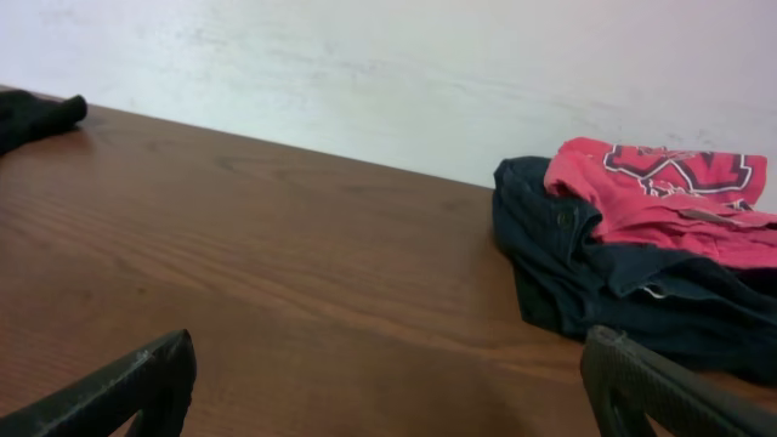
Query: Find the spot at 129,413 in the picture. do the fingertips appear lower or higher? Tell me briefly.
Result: In the picture, the fingertips appear higher than the spot at 129,413.
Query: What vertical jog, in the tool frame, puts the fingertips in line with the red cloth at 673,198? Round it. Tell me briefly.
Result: It's 6 cm down.
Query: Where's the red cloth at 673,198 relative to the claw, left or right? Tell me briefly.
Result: Right, I think.
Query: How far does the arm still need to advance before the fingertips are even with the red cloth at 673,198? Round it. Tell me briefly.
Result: Around 26 cm to go.
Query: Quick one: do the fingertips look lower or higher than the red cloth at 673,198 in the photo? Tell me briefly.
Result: In the photo, the fingertips appear lower than the red cloth at 673,198.
